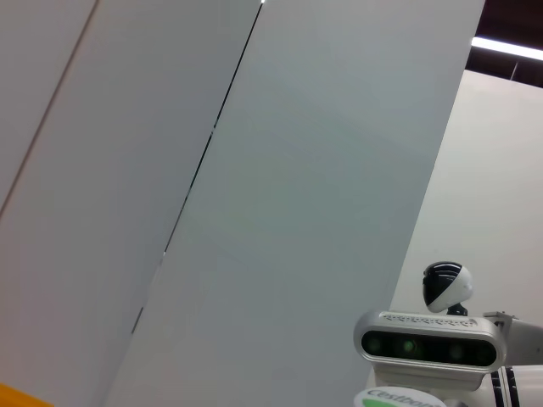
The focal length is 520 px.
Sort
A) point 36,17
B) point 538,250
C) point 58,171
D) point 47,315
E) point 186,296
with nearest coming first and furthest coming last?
1. point 36,17
2. point 58,171
3. point 47,315
4. point 186,296
5. point 538,250

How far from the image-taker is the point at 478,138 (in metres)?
2.602

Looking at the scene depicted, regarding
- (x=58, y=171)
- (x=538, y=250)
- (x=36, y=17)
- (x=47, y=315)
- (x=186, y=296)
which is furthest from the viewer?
(x=538, y=250)

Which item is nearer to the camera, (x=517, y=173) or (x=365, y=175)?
(x=365, y=175)

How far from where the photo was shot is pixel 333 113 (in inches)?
34.94

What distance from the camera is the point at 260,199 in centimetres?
86.9

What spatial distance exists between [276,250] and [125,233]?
0.839 feet

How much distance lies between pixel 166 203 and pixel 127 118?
0.210 m

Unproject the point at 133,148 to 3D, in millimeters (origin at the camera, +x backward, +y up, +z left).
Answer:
(-662, 73, 169)

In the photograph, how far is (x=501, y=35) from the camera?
11.387 feet

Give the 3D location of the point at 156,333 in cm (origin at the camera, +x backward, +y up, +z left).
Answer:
(-84.2, -20.8, 17.8)

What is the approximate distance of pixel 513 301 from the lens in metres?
2.448

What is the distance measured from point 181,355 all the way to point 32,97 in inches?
19.90

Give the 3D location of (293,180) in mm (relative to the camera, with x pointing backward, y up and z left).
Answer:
(-872, 43, -47)

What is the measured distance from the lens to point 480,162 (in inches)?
101.66

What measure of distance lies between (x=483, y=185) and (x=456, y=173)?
5.50 inches

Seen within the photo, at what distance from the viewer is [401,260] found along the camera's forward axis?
2.806 feet

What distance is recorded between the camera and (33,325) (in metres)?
0.584

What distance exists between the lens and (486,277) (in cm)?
246.2

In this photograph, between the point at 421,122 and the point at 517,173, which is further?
the point at 517,173

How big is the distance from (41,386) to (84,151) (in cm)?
30.2

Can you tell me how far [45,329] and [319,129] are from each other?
52.3 centimetres

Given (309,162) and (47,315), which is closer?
(47,315)
